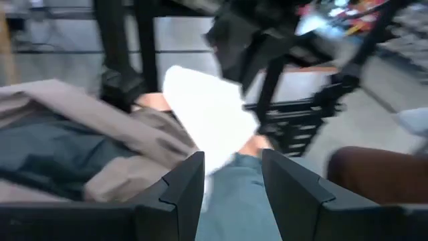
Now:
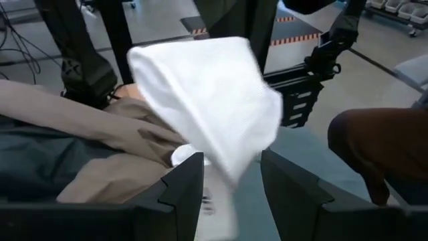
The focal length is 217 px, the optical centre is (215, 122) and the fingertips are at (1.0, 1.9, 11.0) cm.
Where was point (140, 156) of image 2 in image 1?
[154, 161]
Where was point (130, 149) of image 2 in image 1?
[147, 153]
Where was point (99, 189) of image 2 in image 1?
[119, 183]
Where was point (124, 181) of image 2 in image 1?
[139, 180]
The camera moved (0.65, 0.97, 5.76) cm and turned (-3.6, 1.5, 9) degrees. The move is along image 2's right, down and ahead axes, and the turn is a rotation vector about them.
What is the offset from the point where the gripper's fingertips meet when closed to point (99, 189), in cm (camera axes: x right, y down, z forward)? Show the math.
Match in image 1: (119, 183)
Lens distortion: small
Without the rotation = (119, 183) rotated by (3.6, -1.5, -9) degrees = (124, 184)
Disparity in x = 124 - 99 = 25 px
Pixels from centre = 124 - 215 = -91 px
Depth = (focal length · move right - pixels from centre · move ahead) / disparity = (217 · 0.65 - (-91) · 5.76) / 25 = (141.05 - (-524.16)) / 25 = 665.21 / 25 = 26.6 cm
Right of the camera ≈ -14.4 cm
Down from the camera ≈ 8.3 cm
Offset = (right, down, depth) - fingertips = (-14.4, 8.3, 26.6) - (1.0, 1.9, 11.0) = (-15.4, 6.4, 15.6) cm
Is that point where the fingertips would close? no
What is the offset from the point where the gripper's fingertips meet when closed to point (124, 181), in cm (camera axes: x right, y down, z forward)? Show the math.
Match in image 1: (139, 180)
Lens distortion: small
Without the rotation = (139, 180) rotated by (3.6, -1.5, -9) degrees = (143, 178)
Disparity in x = 143 - 124 = 19 px
Pixels from centre = 143 - 215 = -72 px
Depth = (focal length · move right - pixels from centre · move ahead) / disparity = (217 · 0.65 - (-72) · 5.76) / 19 = (141.05 - (-414.72)) / 19 = 555.77 / 19 = 29.3 cm
Right of the camera ≈ -12.5 cm
Down from the camera ≈ 8.1 cm
Offset = (right, down, depth) - fingertips = (-12.5, 8.1, 29.3) - (1.0, 1.9, 11.0) = (-13.5, 6.2, 18.3) cm
Is that point where the fingertips would close? no
